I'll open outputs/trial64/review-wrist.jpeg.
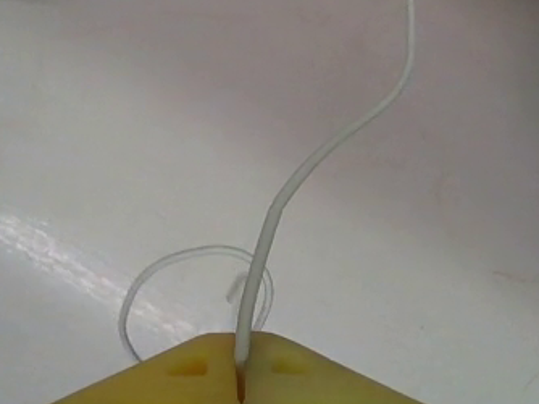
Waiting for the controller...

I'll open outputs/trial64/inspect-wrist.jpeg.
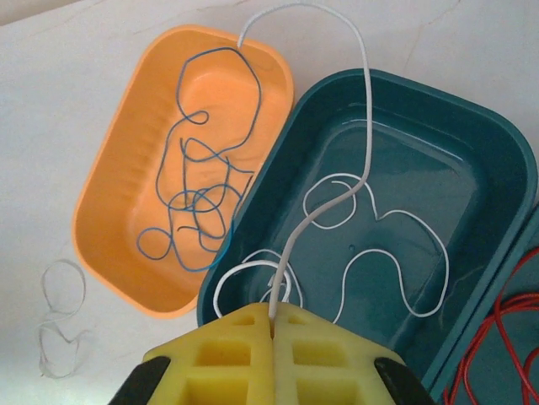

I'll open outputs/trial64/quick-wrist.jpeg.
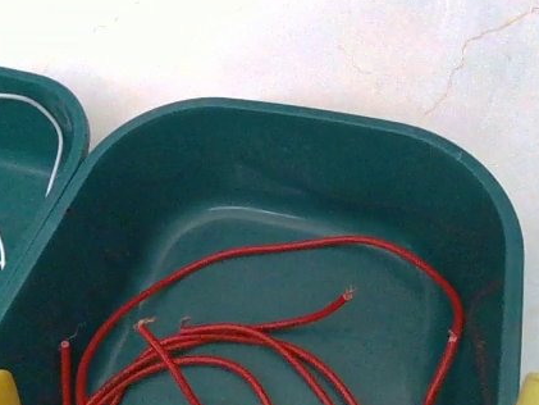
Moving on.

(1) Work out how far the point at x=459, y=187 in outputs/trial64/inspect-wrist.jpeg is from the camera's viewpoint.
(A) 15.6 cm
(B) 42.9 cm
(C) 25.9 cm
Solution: C
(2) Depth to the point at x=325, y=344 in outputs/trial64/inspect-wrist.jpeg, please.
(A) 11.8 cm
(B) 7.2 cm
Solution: B
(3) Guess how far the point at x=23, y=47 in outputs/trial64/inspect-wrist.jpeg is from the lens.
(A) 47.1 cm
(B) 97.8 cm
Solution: A
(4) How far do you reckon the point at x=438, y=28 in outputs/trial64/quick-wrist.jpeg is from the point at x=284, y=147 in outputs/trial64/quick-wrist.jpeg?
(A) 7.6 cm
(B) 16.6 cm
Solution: B
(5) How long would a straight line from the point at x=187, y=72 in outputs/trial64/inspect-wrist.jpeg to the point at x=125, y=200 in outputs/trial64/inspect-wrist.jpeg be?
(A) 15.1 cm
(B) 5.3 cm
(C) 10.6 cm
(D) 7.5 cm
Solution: A
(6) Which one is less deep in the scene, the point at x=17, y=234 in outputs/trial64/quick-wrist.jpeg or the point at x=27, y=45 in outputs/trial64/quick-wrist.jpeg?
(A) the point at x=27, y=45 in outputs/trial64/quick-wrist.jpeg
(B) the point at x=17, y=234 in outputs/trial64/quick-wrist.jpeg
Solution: B
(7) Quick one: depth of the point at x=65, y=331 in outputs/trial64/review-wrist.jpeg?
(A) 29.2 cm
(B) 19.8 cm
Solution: A
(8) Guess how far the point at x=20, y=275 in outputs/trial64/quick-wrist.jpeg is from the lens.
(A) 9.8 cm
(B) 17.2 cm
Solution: B
